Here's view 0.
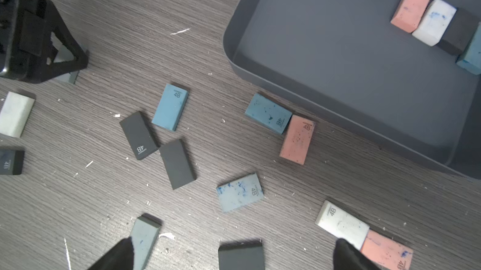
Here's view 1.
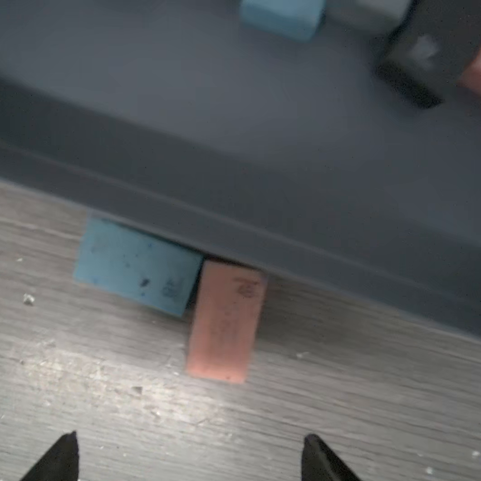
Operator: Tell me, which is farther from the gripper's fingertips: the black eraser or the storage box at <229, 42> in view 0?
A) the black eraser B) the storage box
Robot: B
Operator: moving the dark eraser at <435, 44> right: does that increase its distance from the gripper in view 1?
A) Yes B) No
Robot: A
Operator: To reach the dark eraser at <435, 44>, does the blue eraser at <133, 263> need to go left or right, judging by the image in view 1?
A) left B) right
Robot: B
